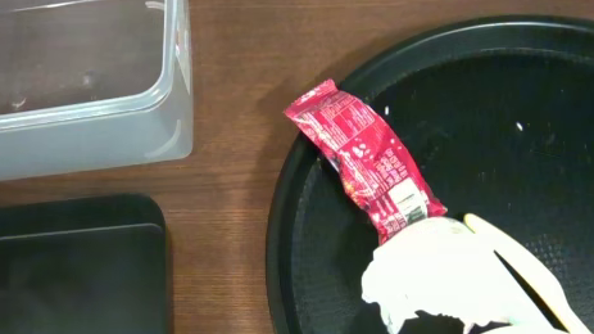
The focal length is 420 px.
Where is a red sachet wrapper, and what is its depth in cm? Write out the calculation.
Location: (343, 126)
Edge pixels: (342, 178), (397, 138)
Apparent size = sqrt((397 - 342)^2 + (178 - 138)^2) = 68 px
Real size ≈ 4.4 cm
Distance from the camera = focal length * real size / apparent size = 420 * 4.4 / 68 = 27.2 cm
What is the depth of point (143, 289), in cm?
28.5
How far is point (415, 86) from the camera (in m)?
0.32
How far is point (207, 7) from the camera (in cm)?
35.8
